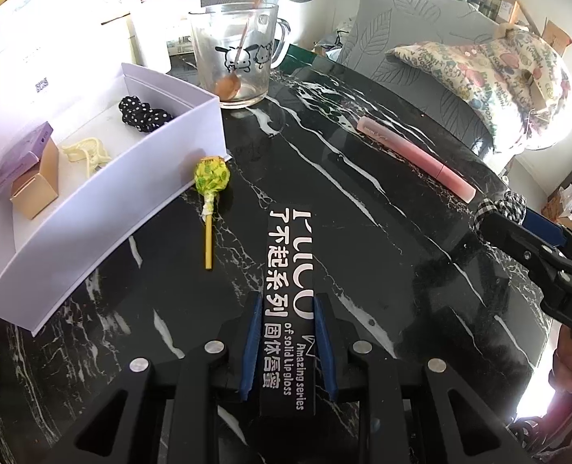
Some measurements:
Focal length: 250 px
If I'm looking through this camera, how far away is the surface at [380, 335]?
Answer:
Roughly 0.131 m from the viewpoint.
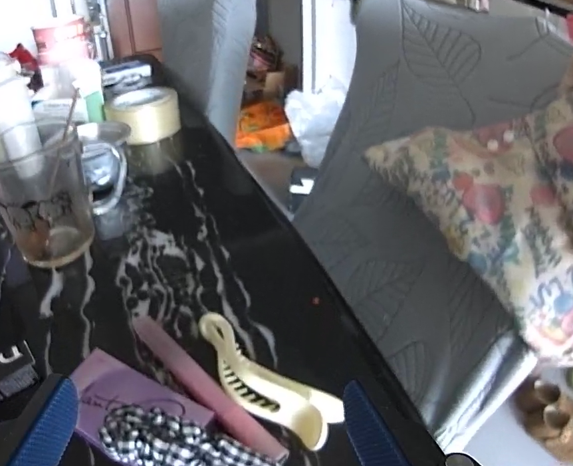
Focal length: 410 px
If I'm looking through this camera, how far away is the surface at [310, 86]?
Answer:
Roughly 2.039 m from the viewpoint.
